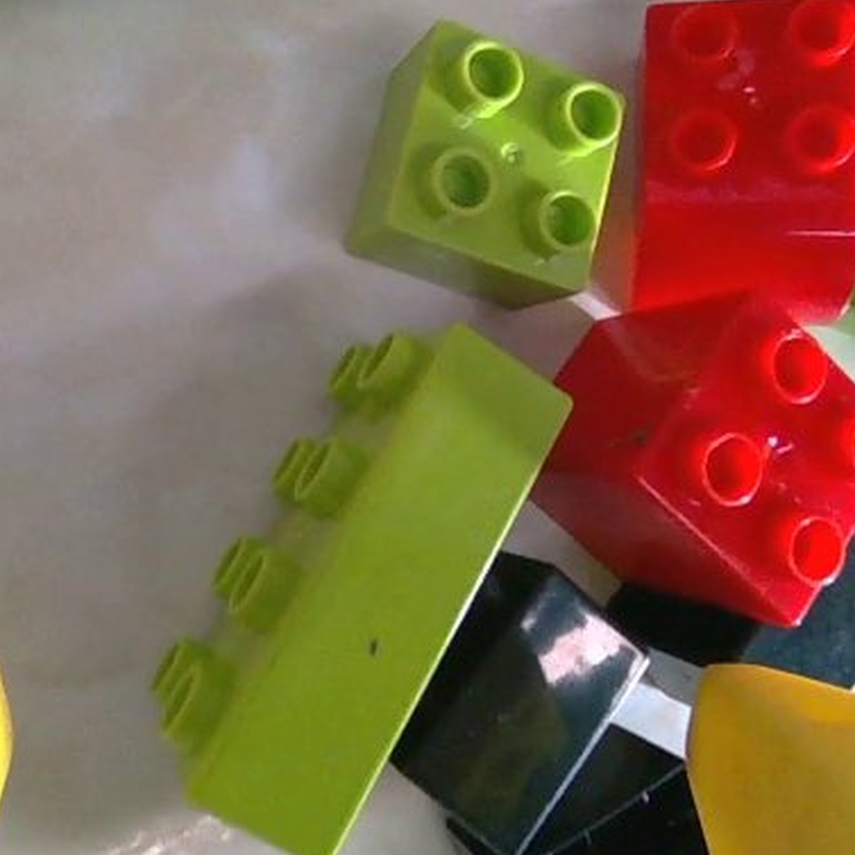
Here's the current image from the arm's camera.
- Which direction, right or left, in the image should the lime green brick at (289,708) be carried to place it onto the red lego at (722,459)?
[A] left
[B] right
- [B] right
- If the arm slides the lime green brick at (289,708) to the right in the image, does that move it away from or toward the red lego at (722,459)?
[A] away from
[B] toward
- [B] toward
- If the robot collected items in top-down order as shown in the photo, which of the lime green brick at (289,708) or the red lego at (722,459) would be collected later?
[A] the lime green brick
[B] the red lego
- [A] the lime green brick
